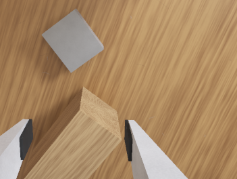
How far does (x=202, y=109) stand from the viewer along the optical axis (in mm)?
379

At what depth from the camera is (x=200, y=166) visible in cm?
40.5

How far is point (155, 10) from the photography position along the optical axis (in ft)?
1.10

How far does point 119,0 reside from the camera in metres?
0.33

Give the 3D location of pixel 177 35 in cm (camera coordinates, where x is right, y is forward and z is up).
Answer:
(6.9, 34.7, 6.4)

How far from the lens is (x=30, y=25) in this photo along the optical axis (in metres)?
0.33

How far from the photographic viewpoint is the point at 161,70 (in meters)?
0.36

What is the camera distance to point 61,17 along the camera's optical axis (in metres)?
0.33

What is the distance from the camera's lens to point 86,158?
0.30 meters

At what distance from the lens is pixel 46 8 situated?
1.069 ft
